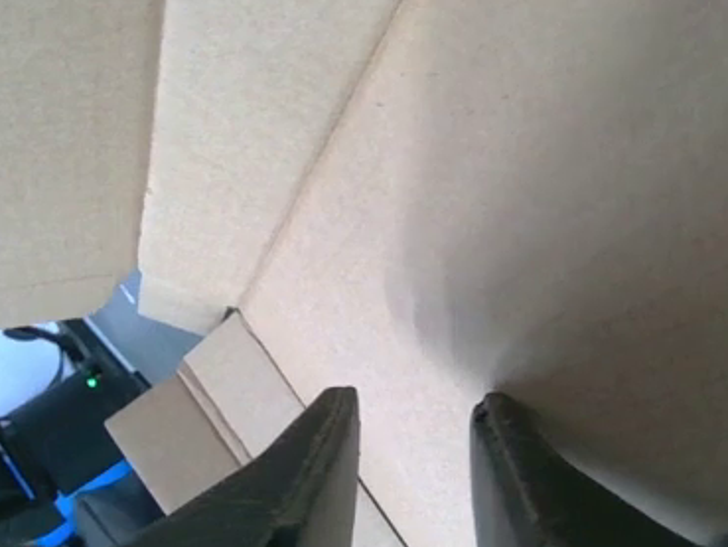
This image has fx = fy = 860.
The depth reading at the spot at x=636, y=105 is 88 millimeters.
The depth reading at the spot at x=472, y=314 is 137 millimeters.
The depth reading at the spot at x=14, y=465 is 506 millimeters.
